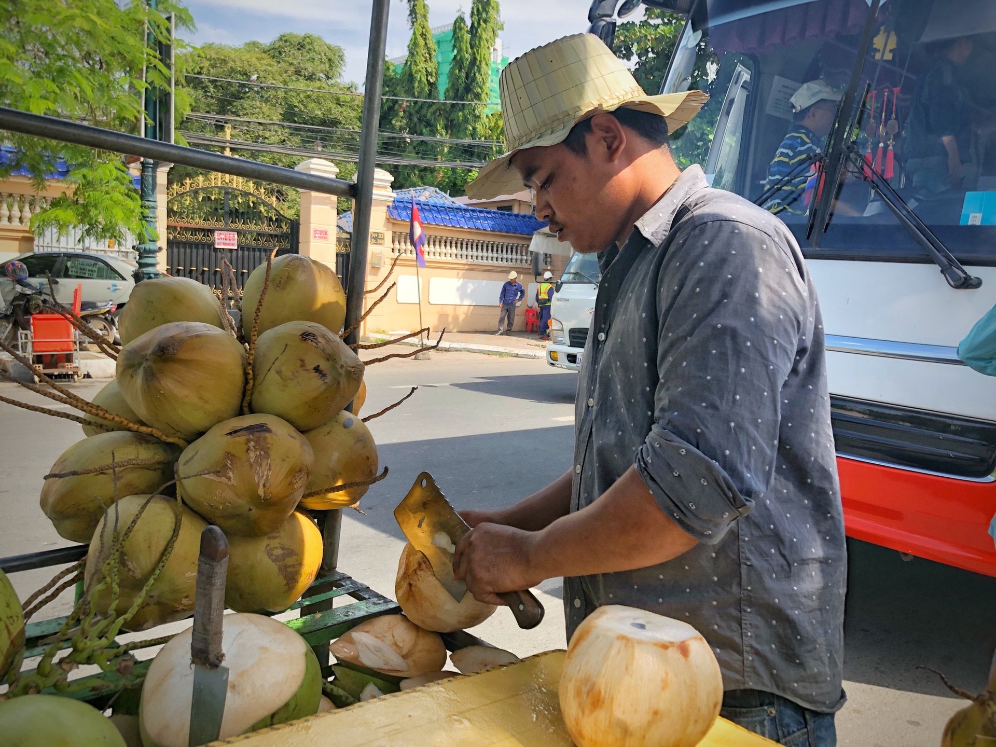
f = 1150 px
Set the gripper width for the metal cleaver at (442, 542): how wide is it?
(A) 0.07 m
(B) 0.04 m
A
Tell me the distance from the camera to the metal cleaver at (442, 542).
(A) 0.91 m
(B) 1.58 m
B
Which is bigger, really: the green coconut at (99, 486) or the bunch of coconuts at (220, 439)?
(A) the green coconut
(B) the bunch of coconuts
B
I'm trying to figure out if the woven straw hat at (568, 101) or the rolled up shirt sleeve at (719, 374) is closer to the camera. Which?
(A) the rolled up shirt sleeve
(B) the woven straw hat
A
